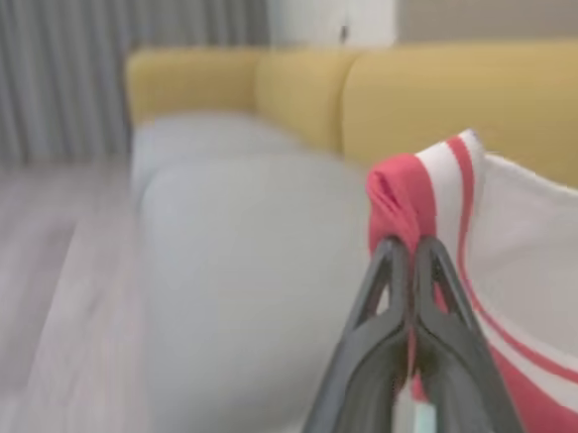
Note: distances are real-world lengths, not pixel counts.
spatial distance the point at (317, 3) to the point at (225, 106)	0.7 metres.
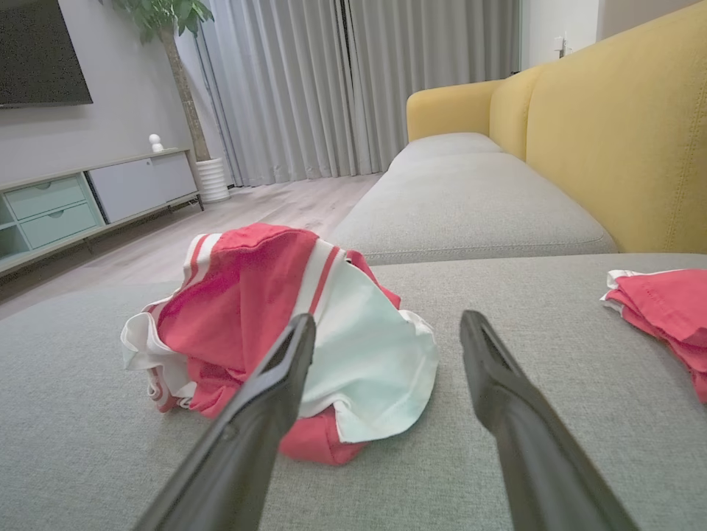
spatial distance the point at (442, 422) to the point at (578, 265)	0.3 metres.
